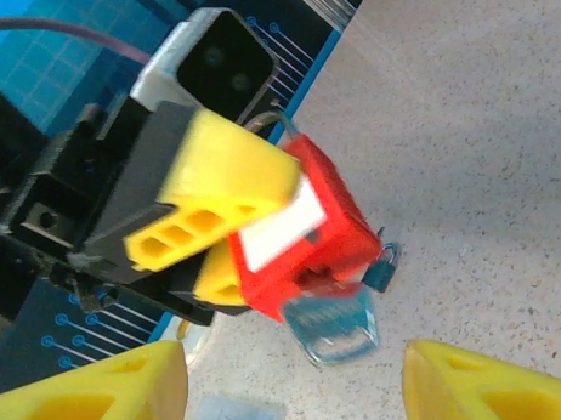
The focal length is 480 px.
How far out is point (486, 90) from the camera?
0.42 metres

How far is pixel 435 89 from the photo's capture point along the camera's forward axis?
1.589 feet

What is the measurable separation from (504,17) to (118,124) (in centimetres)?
42.1

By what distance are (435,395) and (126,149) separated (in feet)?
0.48

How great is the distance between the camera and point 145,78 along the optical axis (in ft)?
0.71

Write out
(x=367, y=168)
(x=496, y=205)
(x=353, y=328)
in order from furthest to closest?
1. (x=367, y=168)
2. (x=496, y=205)
3. (x=353, y=328)

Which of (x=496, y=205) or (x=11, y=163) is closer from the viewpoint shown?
(x=11, y=163)

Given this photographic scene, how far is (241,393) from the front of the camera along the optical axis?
47.3cm

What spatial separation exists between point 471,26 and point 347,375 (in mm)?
377

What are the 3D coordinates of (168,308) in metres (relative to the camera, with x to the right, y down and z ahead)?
(-0.046, 0.040, 0.196)

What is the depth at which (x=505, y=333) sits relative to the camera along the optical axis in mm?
285

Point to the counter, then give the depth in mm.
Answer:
(504, 51), 425 mm

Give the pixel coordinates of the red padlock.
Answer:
[322, 238]

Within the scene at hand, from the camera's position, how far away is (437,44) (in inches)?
20.79

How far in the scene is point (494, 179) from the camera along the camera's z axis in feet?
1.16

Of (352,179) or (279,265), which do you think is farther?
(352,179)

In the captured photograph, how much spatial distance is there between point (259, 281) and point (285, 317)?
1.3 centimetres

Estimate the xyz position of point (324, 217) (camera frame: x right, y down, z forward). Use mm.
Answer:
(12, 2, 128)

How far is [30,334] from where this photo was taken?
71.2 centimetres
